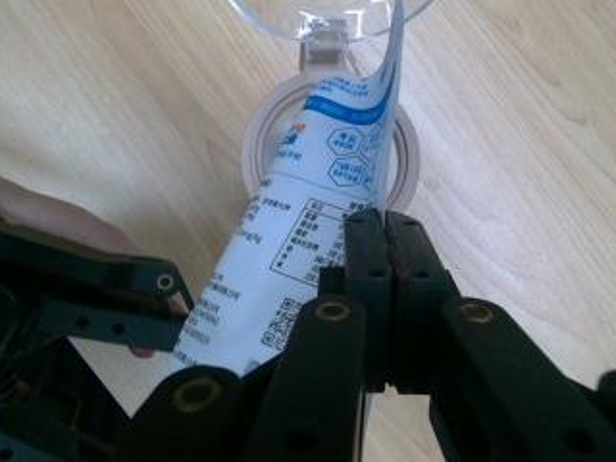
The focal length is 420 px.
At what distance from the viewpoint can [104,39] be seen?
0.273 metres

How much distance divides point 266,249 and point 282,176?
2.9 centimetres

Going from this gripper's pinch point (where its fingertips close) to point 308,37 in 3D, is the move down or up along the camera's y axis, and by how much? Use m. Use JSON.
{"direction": "up", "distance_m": 0.086}

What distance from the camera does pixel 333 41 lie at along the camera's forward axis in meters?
0.173

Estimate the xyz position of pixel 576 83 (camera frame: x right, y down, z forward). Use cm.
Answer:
(19.2, -10.5, 28.1)

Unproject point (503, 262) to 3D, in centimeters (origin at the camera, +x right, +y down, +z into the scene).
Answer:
(13.4, 2.2, 27.6)

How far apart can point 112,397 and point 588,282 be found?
0.328m

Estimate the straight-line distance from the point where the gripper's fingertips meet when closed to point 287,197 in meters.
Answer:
0.036

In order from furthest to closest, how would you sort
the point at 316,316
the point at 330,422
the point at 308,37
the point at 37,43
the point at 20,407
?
the point at 37,43 > the point at 308,37 > the point at 20,407 > the point at 316,316 > the point at 330,422

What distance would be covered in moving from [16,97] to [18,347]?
20.8 centimetres

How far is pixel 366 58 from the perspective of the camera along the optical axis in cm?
27.8

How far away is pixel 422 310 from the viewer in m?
0.079

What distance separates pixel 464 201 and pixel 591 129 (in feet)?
0.358

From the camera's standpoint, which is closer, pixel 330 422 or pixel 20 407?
pixel 330 422

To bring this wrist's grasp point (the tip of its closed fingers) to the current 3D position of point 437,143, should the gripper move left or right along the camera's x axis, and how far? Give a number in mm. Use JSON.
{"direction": "right", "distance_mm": 70}

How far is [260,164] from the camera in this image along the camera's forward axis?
0.182 meters

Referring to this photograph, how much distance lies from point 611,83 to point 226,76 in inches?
10.67

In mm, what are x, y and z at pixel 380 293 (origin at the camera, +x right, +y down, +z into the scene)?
(14, 12, 79)

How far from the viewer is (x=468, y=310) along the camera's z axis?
0.236ft

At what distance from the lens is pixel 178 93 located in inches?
10.78

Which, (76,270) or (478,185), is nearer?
(76,270)

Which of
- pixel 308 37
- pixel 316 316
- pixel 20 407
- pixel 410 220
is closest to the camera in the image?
pixel 316 316

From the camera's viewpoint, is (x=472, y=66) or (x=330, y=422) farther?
(x=472, y=66)

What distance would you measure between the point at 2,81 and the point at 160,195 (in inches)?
4.59

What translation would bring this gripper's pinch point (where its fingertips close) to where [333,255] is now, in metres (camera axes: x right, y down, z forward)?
(-0.011, 0.000, 0.007)

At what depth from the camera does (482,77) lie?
0.279 metres

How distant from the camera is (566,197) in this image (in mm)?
279
